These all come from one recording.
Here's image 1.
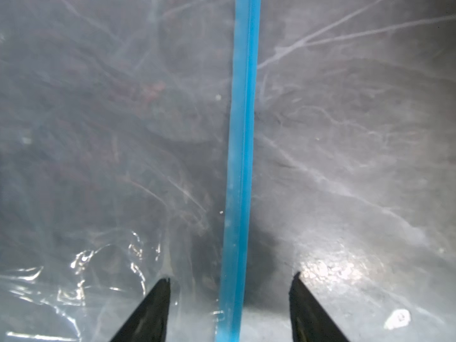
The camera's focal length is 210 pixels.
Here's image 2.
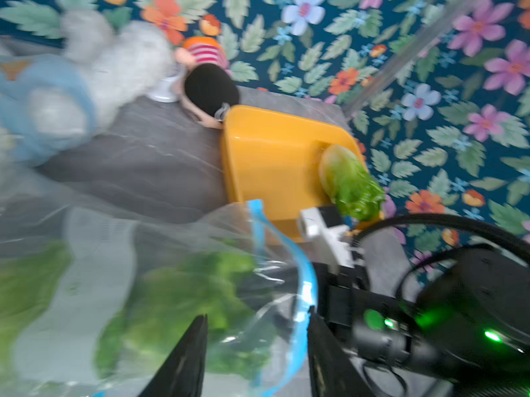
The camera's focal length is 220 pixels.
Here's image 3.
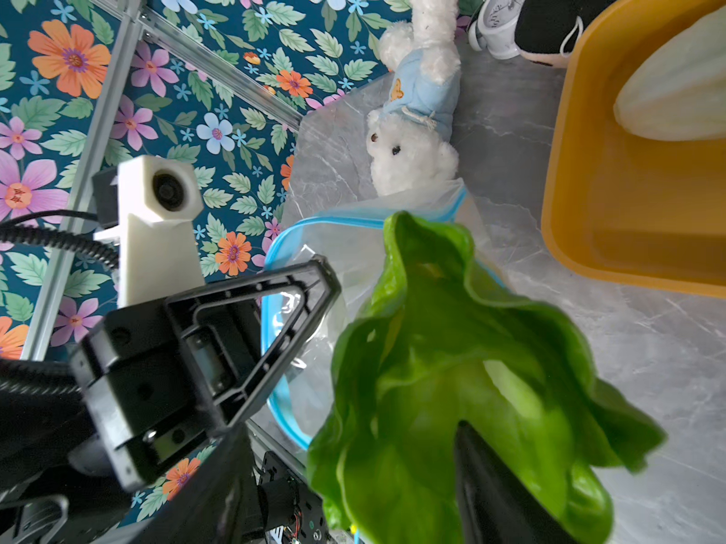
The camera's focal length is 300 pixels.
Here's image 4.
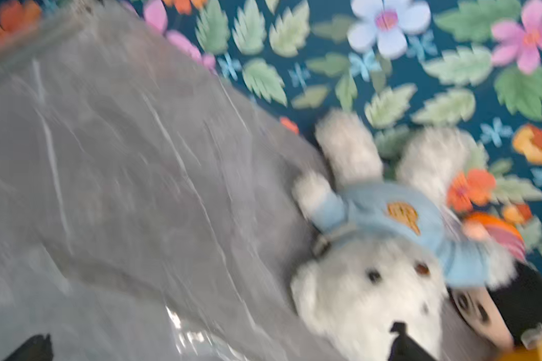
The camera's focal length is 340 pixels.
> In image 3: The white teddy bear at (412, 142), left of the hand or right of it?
right
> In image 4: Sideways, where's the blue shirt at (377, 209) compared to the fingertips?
right: 6.5 inches
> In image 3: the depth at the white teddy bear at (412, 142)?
15.8 inches
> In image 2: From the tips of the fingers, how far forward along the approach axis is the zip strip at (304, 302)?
2.4 inches
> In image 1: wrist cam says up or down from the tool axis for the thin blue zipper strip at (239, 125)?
up
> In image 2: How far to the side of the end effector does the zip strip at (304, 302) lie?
right: 1.4 inches
